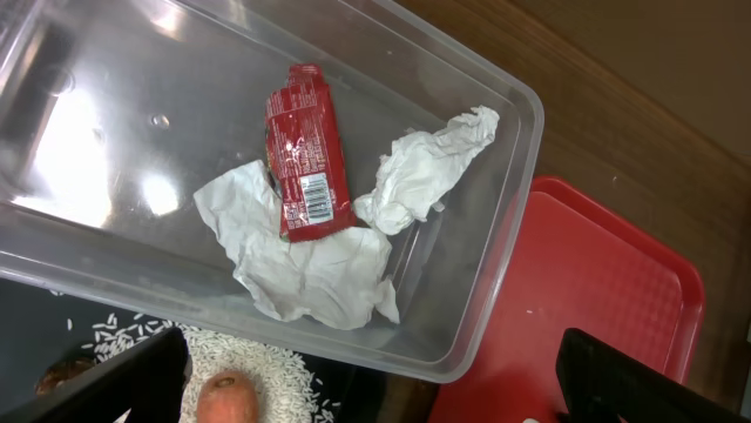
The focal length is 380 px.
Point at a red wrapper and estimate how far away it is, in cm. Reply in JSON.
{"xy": [308, 153], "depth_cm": 24.9}
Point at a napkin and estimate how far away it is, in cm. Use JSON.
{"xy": [317, 270], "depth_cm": 26.3}
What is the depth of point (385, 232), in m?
0.282
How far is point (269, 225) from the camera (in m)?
0.250
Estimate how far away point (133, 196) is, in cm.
24.5
